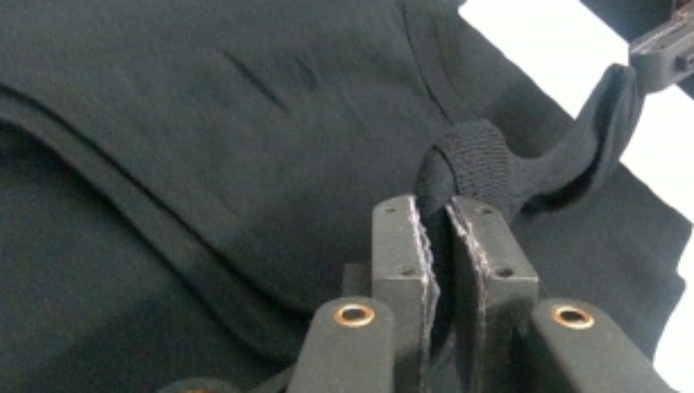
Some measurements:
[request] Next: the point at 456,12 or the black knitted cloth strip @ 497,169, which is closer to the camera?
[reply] black knitted cloth strip @ 497,169
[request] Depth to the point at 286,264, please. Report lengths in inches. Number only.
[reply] 7.2
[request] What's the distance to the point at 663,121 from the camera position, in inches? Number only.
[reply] 16.6
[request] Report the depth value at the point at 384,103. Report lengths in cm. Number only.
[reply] 26.4
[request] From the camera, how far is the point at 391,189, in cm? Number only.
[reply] 22.6
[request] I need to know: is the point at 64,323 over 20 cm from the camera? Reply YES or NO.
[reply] NO
